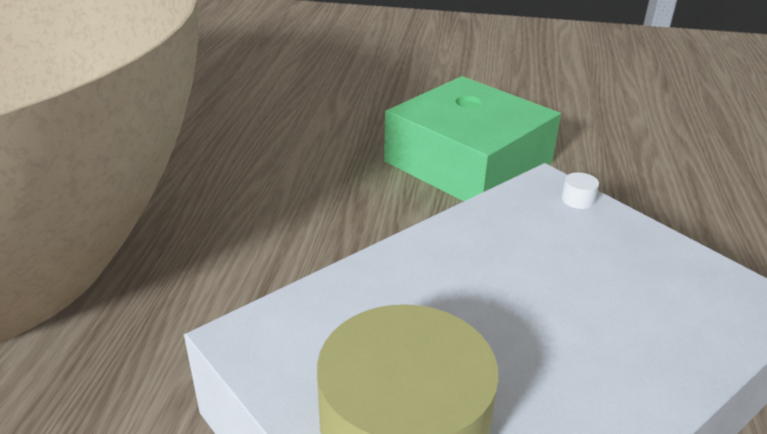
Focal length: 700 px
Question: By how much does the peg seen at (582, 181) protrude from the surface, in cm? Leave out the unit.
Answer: 1

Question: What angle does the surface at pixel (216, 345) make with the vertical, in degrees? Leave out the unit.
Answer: 90

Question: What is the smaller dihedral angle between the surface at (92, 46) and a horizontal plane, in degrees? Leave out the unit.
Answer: 65

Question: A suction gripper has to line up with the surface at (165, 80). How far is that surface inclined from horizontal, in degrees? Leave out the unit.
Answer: 84

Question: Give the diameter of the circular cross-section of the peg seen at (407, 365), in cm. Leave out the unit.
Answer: 5

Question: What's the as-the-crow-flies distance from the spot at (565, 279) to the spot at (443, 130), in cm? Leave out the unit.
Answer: 14

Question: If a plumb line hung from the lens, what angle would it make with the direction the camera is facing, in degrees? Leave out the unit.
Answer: 55

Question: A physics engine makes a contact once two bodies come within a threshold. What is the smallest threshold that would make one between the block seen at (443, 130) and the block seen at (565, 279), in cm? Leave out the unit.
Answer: 3

